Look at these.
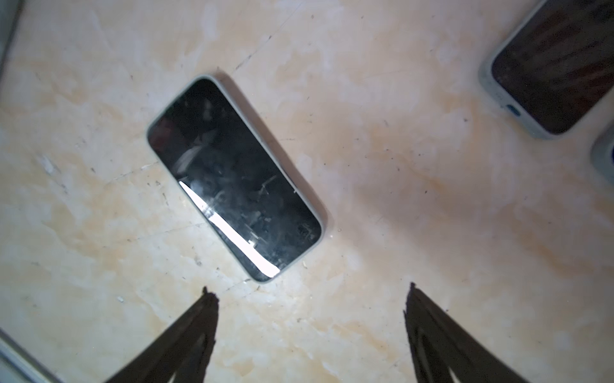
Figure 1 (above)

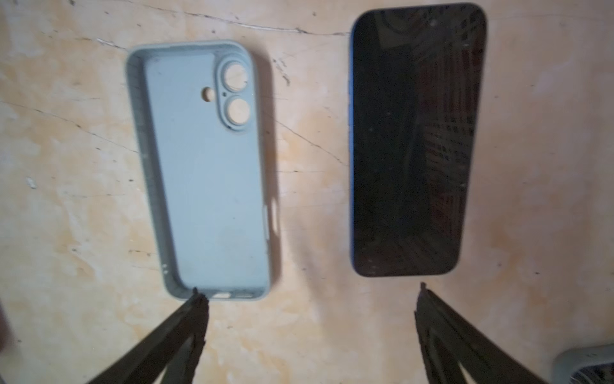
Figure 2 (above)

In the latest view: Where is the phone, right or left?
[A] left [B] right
B
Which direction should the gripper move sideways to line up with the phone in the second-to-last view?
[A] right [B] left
B
